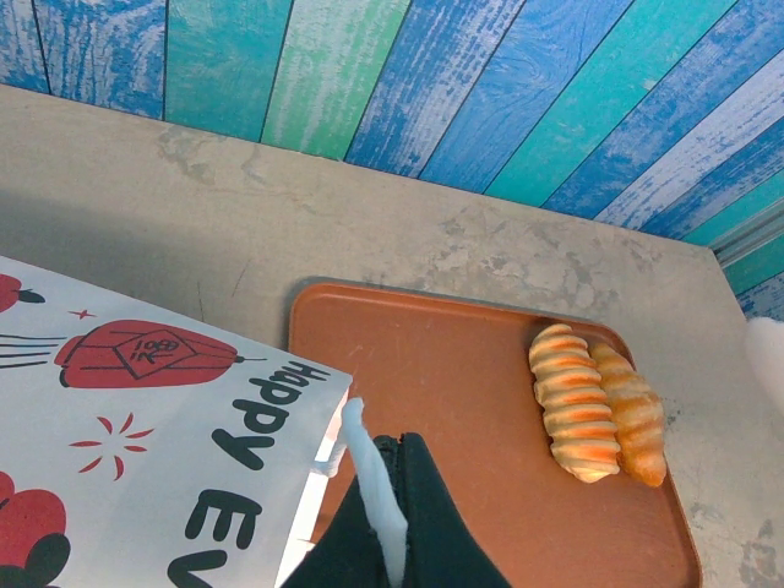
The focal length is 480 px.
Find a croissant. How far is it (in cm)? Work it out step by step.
Position in the image: (578, 423)
Endpoints: (552, 326), (595, 481)
Span in pixels = sqrt((595 - 552)^2 + (481 - 326)^2) = 161 px
True span ≈ 14.4 cm
Depth = focal length * true span / span in pixels = 480 * 14.4 / 161 = 42.9 cm
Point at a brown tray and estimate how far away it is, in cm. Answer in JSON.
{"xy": [436, 364], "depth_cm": 43.4}
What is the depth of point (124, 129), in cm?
42.9
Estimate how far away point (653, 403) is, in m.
0.451
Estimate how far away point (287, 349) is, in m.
0.388
